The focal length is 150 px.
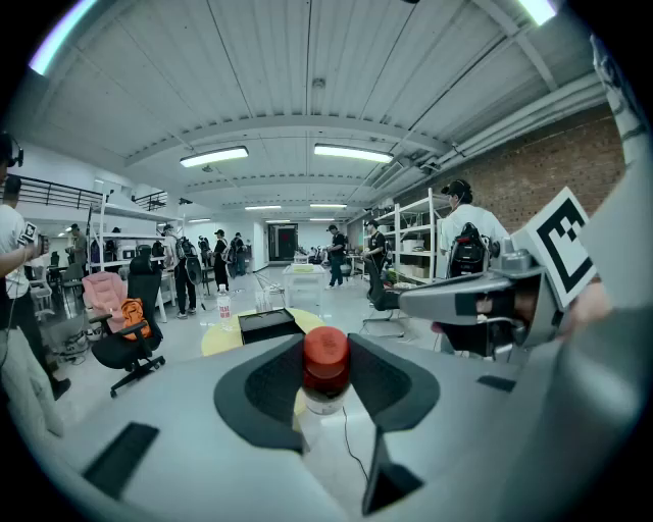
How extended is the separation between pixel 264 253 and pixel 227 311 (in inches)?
203.41

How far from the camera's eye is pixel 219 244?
311.2 centimetres

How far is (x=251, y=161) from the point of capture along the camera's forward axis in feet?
8.523

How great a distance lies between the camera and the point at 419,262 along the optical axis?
305.8cm

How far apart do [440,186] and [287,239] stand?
4.735 meters

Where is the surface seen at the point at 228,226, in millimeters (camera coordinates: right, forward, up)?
(-3347, 4675, 1150)

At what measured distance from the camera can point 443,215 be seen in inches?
93.17

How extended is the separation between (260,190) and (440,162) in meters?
4.323

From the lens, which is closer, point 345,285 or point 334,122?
point 334,122

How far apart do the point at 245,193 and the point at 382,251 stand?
13.589 feet

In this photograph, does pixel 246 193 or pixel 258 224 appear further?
pixel 258 224

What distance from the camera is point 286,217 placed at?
16.451ft

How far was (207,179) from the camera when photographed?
301.3cm

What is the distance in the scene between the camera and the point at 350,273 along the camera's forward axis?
5740 mm

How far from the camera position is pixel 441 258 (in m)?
1.882

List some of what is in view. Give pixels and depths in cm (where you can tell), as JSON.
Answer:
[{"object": "water bottle", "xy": [223, 305]}, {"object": "box", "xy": [267, 323], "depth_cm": 62.5}, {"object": "red cap", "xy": [325, 364]}]

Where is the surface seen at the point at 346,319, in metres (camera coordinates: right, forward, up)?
(0.314, 2.307, -0.929)

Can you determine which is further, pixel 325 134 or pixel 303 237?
pixel 303 237
